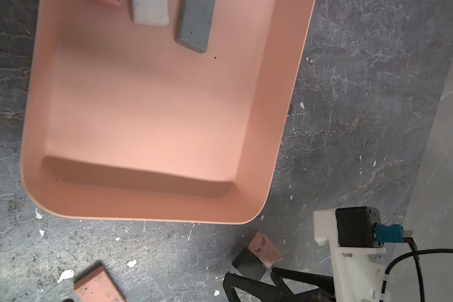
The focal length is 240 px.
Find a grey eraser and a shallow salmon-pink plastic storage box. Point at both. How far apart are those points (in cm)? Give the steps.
Grey eraser: at (196, 40), depth ≈ 18.1 cm
Shallow salmon-pink plastic storage box: at (154, 123), depth ≈ 19.0 cm
Gap across the image ≈ 6.7 cm
Depth gap = 19.0 - 18.1 = 0.9 cm
Straight-line distance = √(gap across the image² + depth gap²) = √(6.7² + 0.9²) = 6.8 cm
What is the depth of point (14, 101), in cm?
14.8
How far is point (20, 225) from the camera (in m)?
0.162
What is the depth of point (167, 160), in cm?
20.2
